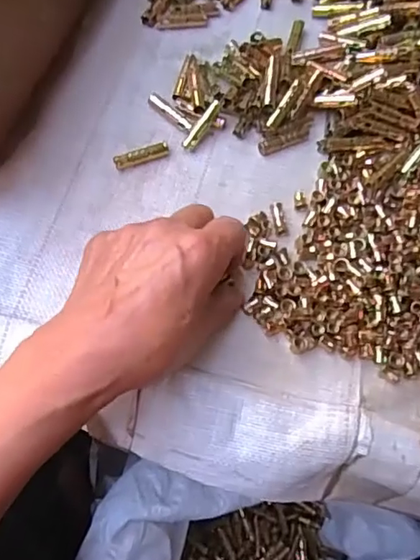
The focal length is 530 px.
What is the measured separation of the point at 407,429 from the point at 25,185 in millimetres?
288

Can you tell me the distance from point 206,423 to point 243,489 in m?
0.045

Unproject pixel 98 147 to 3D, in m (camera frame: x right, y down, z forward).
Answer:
(-0.080, -0.095, 0.373)

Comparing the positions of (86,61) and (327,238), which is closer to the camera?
(327,238)

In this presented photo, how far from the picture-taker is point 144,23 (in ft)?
1.367

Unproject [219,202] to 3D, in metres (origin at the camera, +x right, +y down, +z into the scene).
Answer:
(0.007, -0.054, 0.370)

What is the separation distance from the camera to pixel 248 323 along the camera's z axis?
1.110 ft

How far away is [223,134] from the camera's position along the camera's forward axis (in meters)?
0.391

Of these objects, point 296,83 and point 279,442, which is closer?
point 279,442

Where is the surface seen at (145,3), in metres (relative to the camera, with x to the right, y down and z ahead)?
(-0.052, -0.222, 0.424)

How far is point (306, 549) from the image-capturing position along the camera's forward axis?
61.0cm

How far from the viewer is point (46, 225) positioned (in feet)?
1.122

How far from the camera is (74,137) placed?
372 mm

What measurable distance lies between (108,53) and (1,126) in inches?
4.18

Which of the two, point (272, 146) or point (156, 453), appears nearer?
point (156, 453)

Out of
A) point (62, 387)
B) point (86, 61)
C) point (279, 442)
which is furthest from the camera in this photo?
point (86, 61)

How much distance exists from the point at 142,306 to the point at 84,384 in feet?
0.150

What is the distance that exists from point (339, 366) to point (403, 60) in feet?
0.754

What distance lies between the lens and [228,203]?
37.1 centimetres

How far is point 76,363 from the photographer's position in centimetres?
23.5

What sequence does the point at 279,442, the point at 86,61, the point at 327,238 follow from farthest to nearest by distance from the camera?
1. the point at 86,61
2. the point at 327,238
3. the point at 279,442

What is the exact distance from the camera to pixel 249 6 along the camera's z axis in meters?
0.436

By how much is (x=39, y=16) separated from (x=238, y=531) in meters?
0.543
